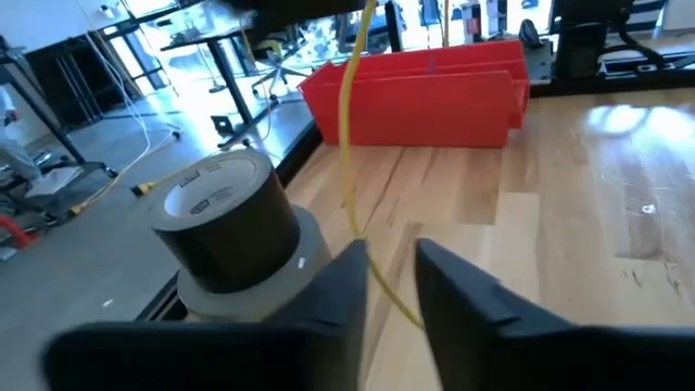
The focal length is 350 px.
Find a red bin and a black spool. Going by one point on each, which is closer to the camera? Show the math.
Red bin: pixel (440, 97), depth ≈ 42.8 cm
Black spool: pixel (225, 226), depth ≈ 25.2 cm
Compare the depths: 25.2 < 42.8
Answer: black spool
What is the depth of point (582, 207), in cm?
33.6
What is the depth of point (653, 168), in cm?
35.6
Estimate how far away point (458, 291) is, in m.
0.069
